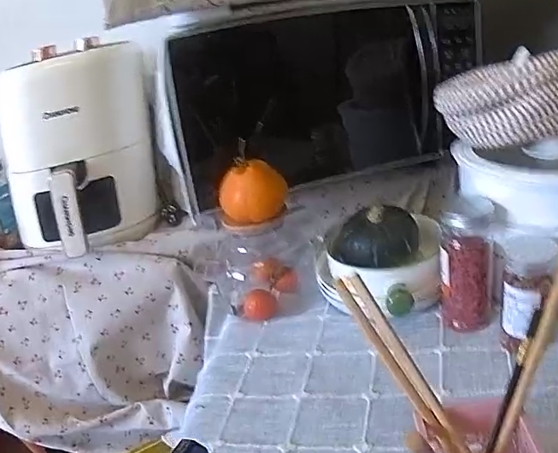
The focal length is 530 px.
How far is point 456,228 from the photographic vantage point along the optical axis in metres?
0.52

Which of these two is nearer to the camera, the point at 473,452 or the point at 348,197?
the point at 473,452

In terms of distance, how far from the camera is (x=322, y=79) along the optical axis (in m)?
0.70

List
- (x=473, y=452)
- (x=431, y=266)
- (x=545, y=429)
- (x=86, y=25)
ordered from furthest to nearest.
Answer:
(x=86, y=25) > (x=431, y=266) > (x=545, y=429) > (x=473, y=452)

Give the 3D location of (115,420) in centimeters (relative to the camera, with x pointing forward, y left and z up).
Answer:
(76.6, 27.2, -28.8)

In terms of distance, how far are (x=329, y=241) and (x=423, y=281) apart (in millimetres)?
136

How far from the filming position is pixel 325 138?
28.85 inches

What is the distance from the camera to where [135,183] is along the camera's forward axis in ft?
2.51

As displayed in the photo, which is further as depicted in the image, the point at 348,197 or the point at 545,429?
the point at 348,197

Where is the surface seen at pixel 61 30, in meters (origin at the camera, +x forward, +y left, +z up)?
(0.898, 0.435, 0.373)

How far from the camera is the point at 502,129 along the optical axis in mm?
536

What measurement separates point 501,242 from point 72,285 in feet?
1.89

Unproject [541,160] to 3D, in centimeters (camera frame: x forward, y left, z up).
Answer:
(54.4, -29.3, 8.3)

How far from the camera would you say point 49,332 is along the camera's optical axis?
713 millimetres

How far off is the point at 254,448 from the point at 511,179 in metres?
0.38

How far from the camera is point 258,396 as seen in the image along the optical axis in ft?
1.78

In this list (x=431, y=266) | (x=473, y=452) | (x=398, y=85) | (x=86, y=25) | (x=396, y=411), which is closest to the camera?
(x=473, y=452)

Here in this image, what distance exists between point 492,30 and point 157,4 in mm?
698

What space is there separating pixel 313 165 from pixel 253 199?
6.12 inches

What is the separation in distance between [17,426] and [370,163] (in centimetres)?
67.8

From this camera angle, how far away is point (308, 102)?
70.7 centimetres

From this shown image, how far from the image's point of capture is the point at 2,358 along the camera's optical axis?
69.8 centimetres

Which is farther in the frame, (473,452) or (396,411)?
(396,411)
